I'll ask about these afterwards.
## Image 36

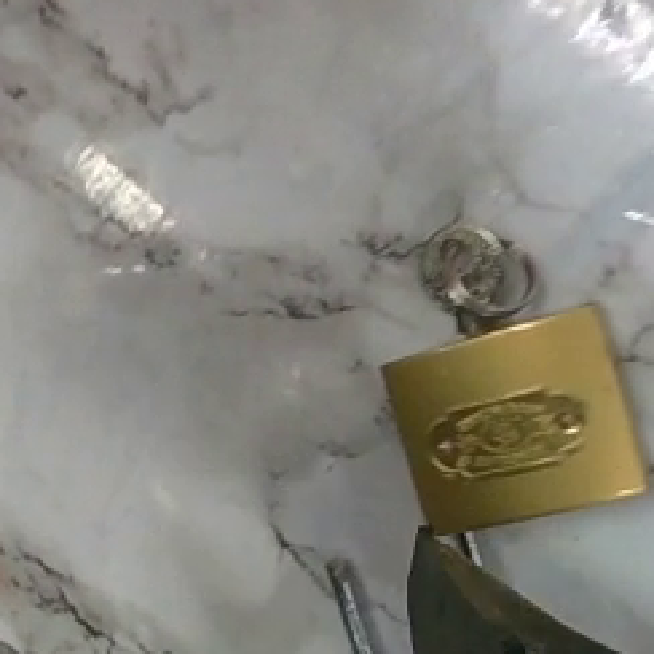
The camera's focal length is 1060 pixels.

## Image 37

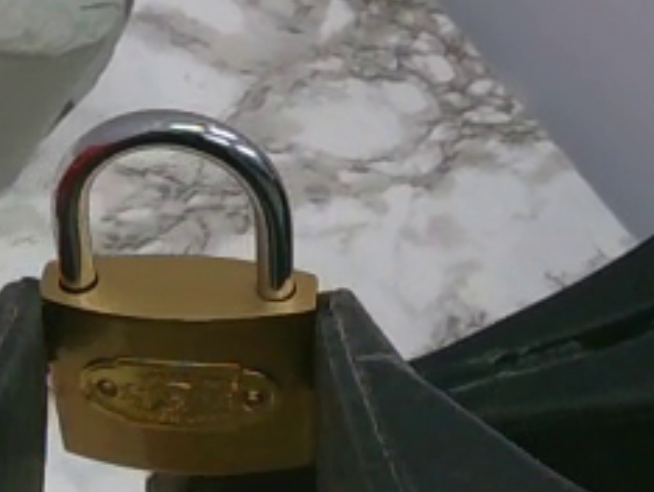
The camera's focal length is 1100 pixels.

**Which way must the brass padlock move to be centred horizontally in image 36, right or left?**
Left.

